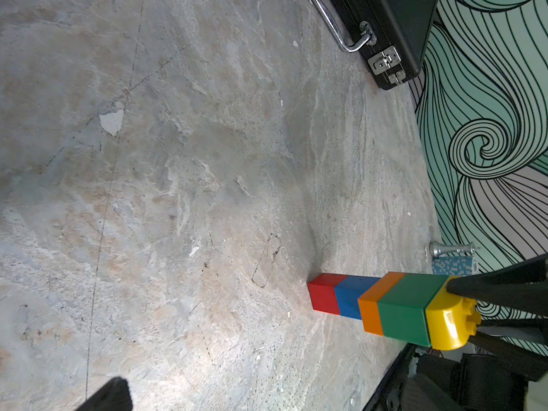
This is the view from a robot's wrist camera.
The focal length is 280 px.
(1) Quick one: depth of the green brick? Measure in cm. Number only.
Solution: 23.2
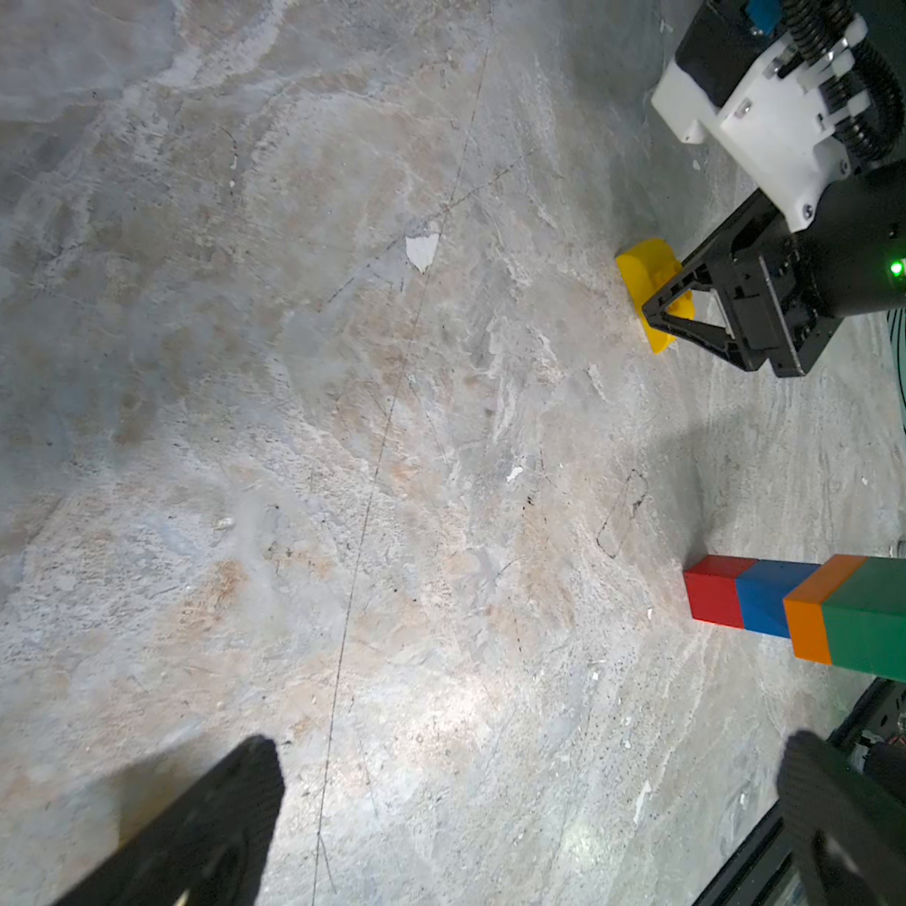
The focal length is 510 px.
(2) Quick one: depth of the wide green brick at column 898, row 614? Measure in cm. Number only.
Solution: 23.1
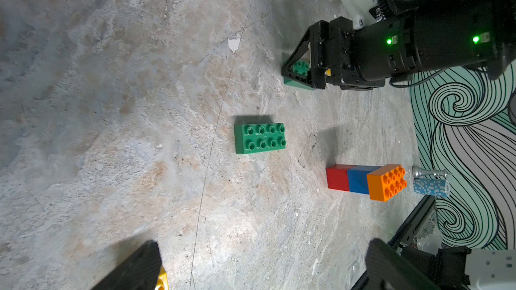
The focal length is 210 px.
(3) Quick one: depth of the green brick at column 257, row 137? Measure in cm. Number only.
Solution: 25.1
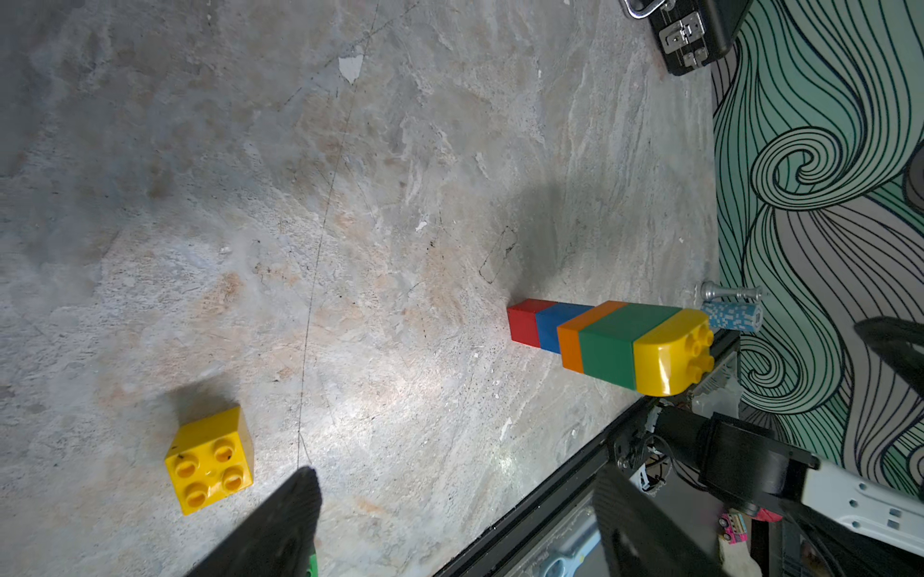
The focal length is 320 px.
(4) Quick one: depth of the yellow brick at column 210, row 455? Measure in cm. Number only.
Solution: 17.1
